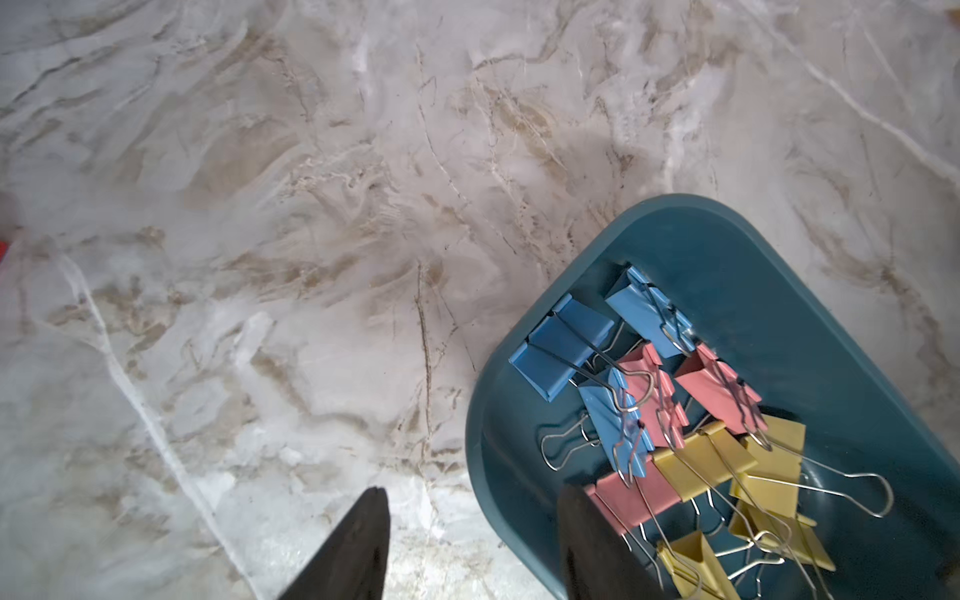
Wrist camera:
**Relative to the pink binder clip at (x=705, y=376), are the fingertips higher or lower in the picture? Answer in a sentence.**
In the picture, the fingertips appear lower than the pink binder clip at (x=705, y=376).

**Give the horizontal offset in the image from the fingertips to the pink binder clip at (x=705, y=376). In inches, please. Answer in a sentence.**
To line the gripper up with the pink binder clip at (x=705, y=376), it needs to move 5.3 inches right.

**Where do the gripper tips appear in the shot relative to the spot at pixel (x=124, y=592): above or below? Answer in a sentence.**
In the shot, the gripper tips are above the spot at pixel (x=124, y=592).

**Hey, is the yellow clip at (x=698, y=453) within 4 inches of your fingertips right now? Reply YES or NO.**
NO.

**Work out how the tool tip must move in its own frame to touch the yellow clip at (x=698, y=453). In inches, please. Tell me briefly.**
Go 5.0 inches right, 2.7 inches down and 3.0 inches forward.

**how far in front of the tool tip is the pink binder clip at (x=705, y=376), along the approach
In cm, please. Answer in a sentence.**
The approach depth from the fingertips to the pink binder clip at (x=705, y=376) is about 9.8 centimetres.

